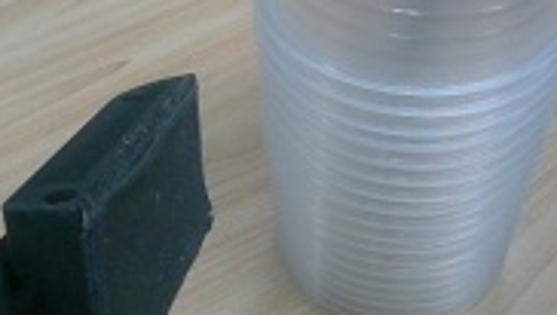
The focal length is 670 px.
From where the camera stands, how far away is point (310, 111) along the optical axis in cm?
13.6

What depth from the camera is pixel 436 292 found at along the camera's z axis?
170 millimetres

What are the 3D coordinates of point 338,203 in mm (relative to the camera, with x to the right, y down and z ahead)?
(14, 10, 151)

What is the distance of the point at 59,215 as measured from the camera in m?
0.07

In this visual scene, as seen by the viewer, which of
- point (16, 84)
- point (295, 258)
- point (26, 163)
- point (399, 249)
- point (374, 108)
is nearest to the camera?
point (374, 108)

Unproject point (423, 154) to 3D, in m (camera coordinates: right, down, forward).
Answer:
(0.029, -0.001, 0.131)

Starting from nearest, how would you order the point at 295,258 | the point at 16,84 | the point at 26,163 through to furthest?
the point at 295,258, the point at 26,163, the point at 16,84

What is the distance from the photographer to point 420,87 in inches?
4.74

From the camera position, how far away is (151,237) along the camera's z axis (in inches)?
3.37

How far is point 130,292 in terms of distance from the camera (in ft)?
0.26

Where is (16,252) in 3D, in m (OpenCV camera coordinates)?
(-0.026, 0.009, 0.071)

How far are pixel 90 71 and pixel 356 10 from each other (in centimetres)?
17.3

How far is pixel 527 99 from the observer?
12.6 cm

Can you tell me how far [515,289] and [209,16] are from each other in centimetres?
17.0

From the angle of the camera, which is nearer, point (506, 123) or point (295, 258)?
point (506, 123)

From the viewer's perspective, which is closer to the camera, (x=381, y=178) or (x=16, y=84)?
(x=381, y=178)

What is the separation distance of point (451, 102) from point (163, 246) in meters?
0.06

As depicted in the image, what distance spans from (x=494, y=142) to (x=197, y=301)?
0.10 metres

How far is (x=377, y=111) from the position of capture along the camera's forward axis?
125 millimetres

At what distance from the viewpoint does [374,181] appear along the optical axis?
0.14m

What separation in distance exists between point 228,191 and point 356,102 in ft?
0.34

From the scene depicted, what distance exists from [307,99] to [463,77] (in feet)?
0.10

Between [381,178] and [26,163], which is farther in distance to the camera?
[26,163]
